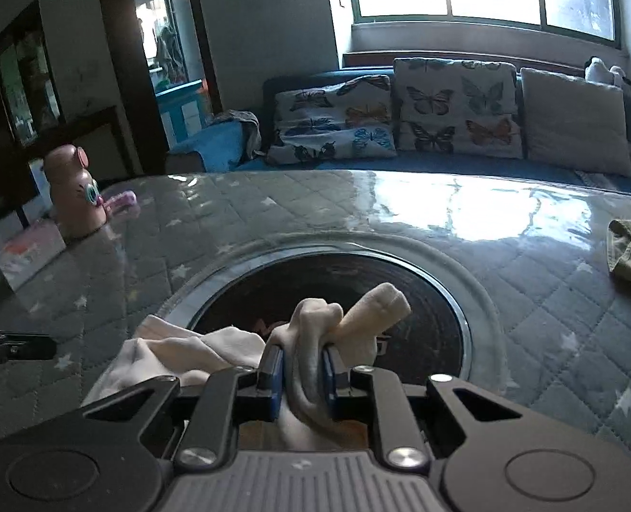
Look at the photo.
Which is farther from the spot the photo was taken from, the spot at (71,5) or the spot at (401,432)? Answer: spot at (71,5)
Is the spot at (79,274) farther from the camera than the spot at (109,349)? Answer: Yep
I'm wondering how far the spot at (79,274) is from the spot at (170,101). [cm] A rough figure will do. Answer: 324
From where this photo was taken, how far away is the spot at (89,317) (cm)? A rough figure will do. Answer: 33
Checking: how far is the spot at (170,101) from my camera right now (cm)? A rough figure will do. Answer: 304
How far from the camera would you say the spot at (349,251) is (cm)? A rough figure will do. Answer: 38
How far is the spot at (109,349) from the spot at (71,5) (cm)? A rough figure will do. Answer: 324
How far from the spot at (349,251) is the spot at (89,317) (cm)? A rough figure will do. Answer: 30
